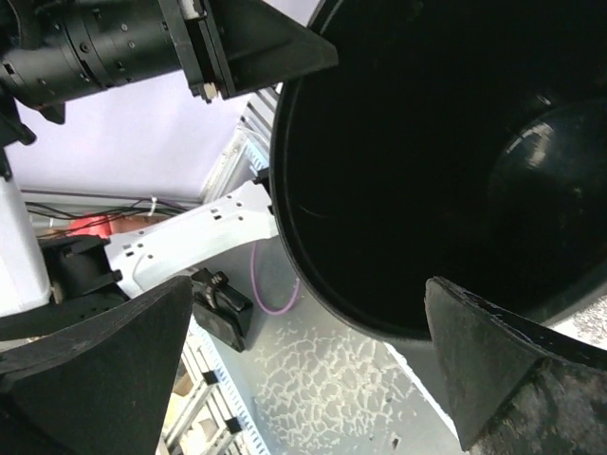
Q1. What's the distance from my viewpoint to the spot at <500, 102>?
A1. Close to 34.7 centimeters.

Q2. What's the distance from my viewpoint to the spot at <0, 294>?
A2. Close to 35.3 centimeters.

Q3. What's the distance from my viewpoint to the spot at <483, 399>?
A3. Close to 9.8 centimeters.

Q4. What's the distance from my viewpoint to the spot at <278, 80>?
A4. Close to 28.2 centimeters.

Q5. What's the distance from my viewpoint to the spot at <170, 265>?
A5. Close to 46.5 centimeters.

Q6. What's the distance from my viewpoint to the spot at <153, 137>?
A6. Close to 72.8 centimeters.

